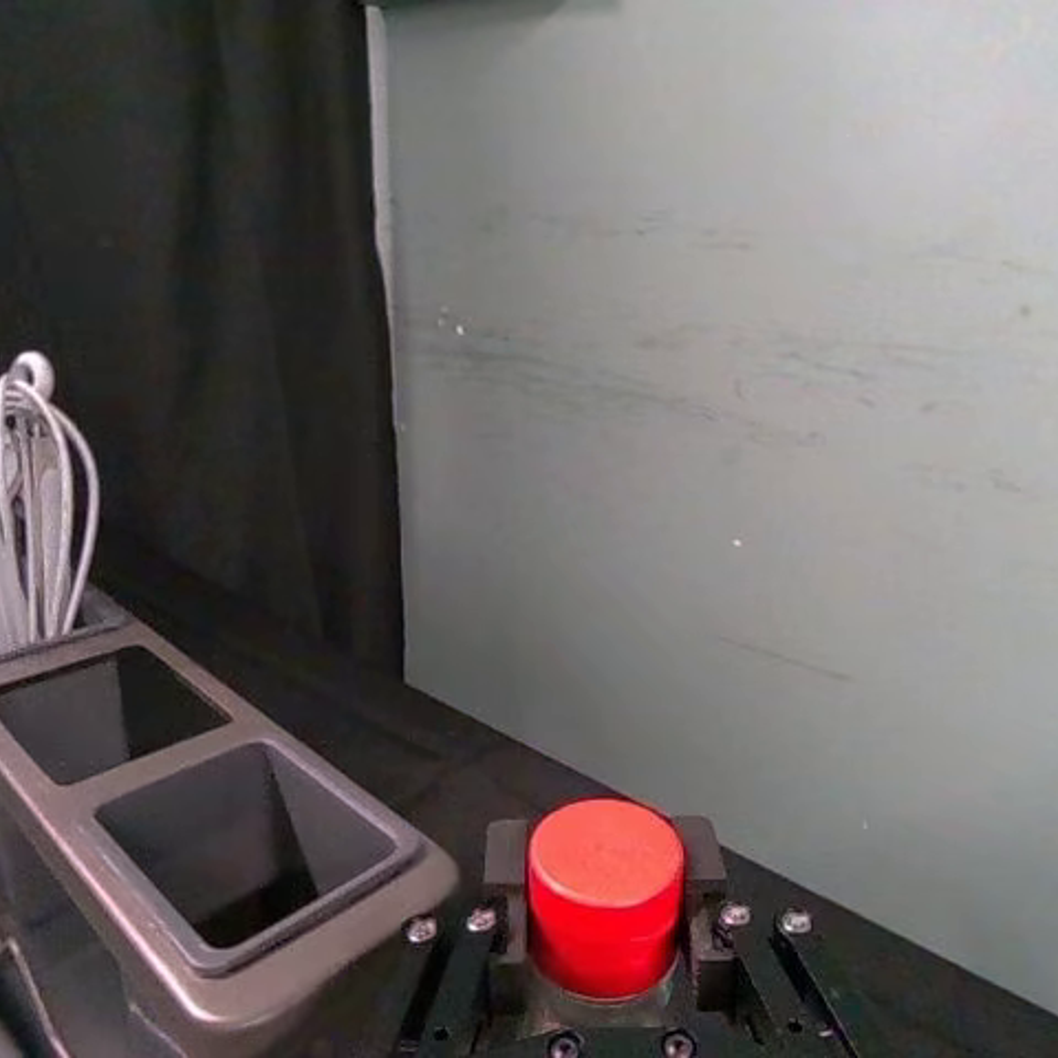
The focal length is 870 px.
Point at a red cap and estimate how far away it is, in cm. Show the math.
Pixel: (605, 862)
Edges: (606, 799), (606, 999)
Size in the image = 999 - 799 = 200 px
Real size: about 3.0 cm
Distance from the camera = focal length * real size / size in the image = 870 * 3.0 / 200 = 13.1 cm
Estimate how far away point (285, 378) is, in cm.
91.0
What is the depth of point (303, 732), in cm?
52.9
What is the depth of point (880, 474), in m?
0.640
